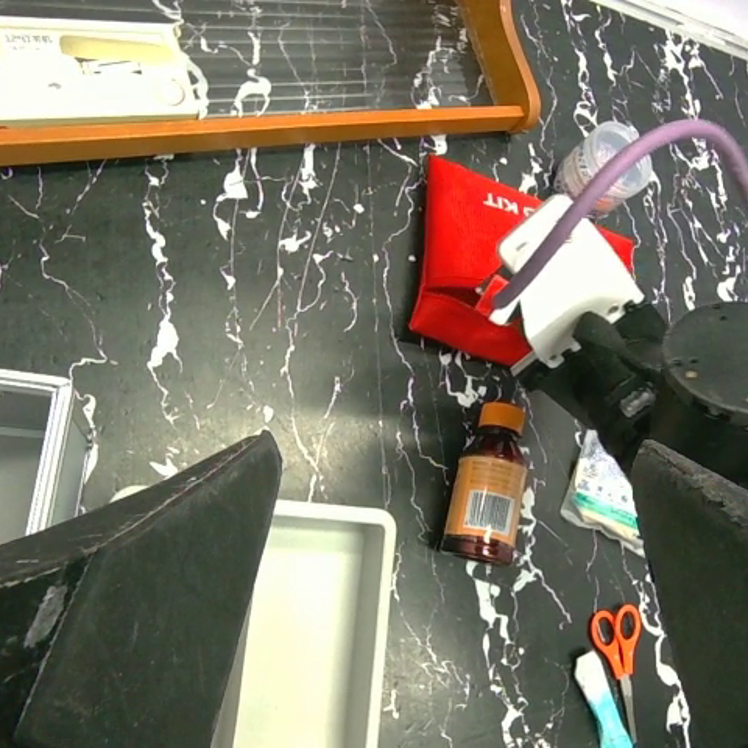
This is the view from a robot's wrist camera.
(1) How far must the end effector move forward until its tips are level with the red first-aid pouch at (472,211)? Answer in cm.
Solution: 27.8 cm
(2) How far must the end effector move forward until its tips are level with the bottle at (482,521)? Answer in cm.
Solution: 8.5 cm
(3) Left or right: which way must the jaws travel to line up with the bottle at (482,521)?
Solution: right
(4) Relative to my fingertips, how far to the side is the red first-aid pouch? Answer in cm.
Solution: right 0.9 cm
